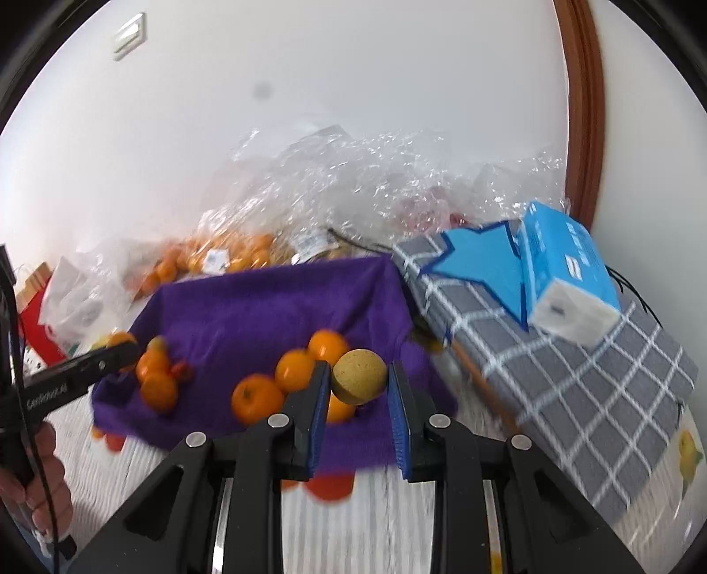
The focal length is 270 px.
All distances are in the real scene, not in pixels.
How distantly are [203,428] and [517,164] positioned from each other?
1.821 ft

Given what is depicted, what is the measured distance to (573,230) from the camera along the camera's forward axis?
21.5cm

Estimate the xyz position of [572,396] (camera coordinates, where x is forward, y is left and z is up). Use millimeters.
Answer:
(148, -160, -72)

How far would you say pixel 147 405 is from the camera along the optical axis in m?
0.184

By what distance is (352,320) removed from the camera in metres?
0.261

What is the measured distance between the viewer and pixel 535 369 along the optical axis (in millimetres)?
160

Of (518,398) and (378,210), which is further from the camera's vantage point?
(378,210)

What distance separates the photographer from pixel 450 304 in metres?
0.206

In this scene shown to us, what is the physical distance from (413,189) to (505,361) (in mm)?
285

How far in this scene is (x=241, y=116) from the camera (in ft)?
1.077

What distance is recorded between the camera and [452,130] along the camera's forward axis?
13.78 inches

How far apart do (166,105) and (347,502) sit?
0.593 meters

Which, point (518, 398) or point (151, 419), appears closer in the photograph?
point (518, 398)

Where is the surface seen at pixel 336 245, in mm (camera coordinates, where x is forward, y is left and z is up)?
(340, 28, 70)

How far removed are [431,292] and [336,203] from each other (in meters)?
0.215

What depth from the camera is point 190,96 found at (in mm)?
289

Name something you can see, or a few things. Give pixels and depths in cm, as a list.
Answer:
- speckled yellow-brown round fruit [359,376]: 11.0 cm
- grey checked box [575,367]: 17.1 cm

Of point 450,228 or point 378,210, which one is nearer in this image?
point 450,228
